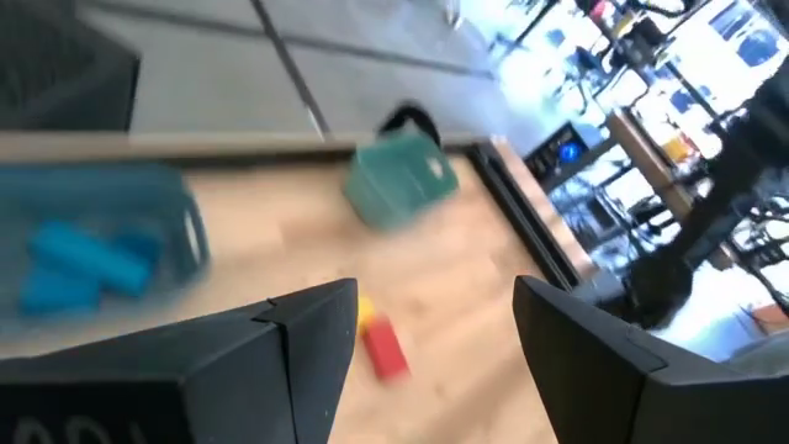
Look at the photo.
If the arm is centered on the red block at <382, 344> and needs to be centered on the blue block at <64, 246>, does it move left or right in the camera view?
Left
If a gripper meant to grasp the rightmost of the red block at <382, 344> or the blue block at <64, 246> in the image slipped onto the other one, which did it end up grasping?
The blue block
